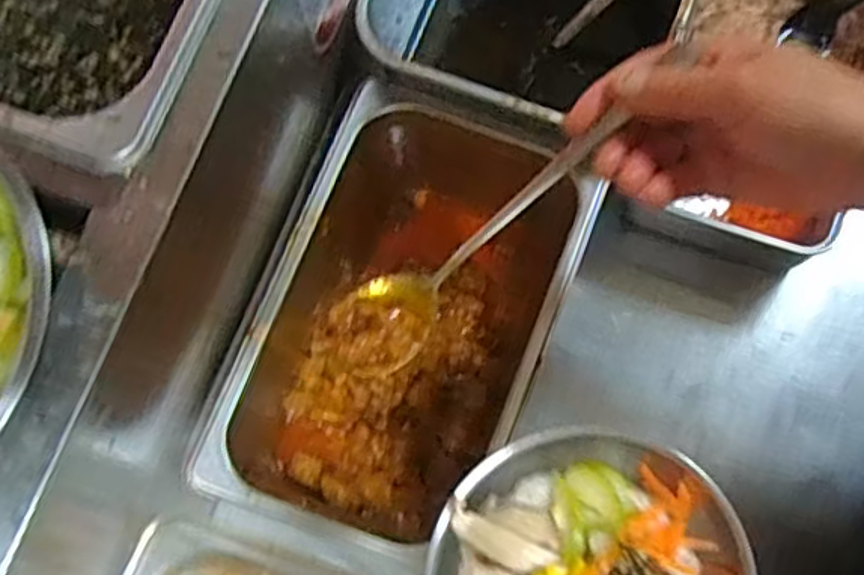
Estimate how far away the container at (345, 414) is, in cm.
52.2
